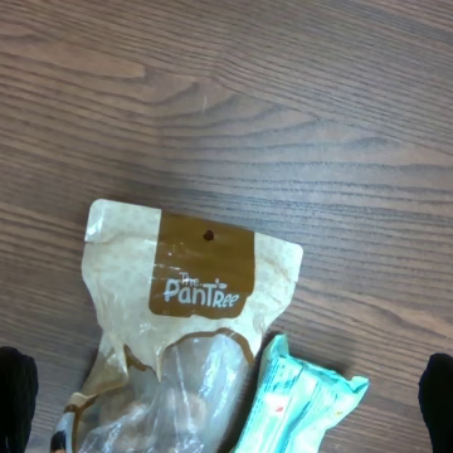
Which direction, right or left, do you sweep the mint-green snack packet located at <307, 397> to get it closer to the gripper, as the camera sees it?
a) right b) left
b

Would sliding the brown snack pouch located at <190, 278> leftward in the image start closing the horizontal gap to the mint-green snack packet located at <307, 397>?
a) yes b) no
b

